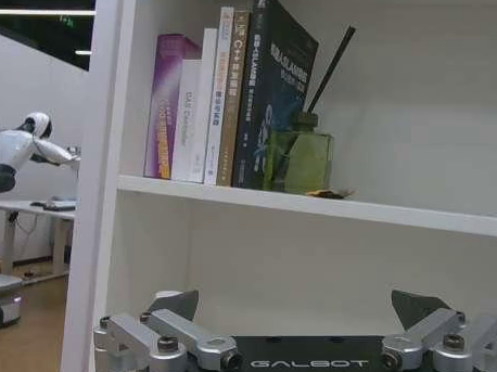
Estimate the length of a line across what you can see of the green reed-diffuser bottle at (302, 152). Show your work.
Actual span ~ 9.0 cm
Opposite edges: (268, 149), (331, 156)
Span in pixels = sqrt((331 - 268)**2 + (156 - 149)**2) = 63 px
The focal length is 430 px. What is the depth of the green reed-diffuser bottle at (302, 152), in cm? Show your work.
Depth = focal length * actual span / span in pixels = 430 * 9.0 / 63 = 61.4 cm
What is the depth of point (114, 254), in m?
0.56
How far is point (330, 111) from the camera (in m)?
0.71
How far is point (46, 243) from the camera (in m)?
4.26
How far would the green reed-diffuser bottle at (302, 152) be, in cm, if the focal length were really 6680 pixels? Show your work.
Depth = focal length * actual span / span in pixels = 6680 * 9.0 / 63 = 954.3 cm
